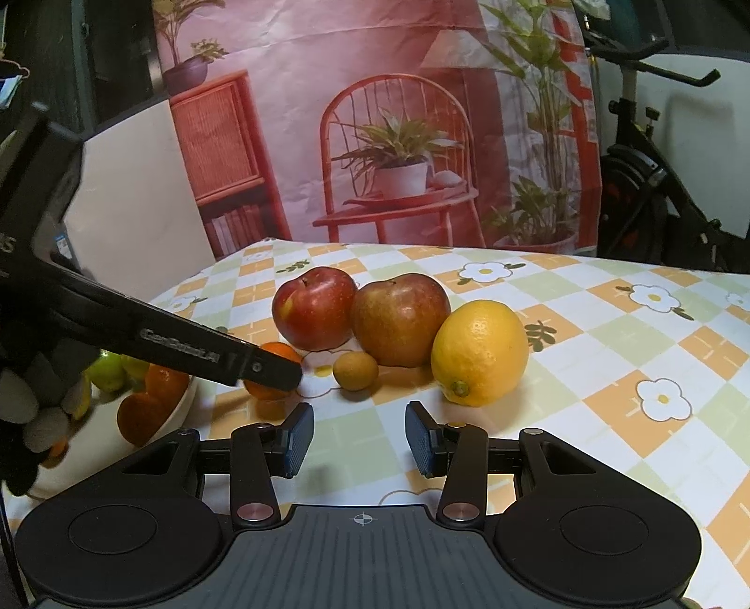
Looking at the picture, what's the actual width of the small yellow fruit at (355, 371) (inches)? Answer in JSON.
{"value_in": 1.1}
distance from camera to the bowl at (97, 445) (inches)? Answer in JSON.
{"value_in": 8.1}
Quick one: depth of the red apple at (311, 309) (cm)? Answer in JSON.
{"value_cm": 23.8}
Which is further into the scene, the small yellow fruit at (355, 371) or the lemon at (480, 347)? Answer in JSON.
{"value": "small yellow fruit"}
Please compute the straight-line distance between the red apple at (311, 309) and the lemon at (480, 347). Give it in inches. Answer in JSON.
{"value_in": 4.7}
